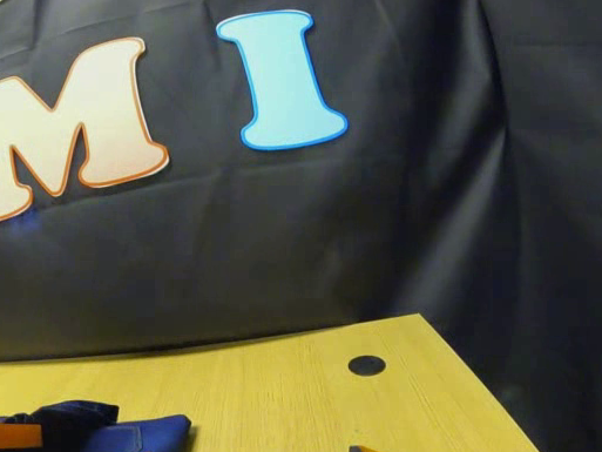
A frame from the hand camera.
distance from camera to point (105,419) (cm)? 36.5 cm.
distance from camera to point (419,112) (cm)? 61.4 cm.
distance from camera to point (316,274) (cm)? 62.9 cm.
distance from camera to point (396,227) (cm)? 64.3 cm.
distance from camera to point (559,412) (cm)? 57.0 cm.
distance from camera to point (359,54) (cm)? 58.3 cm.
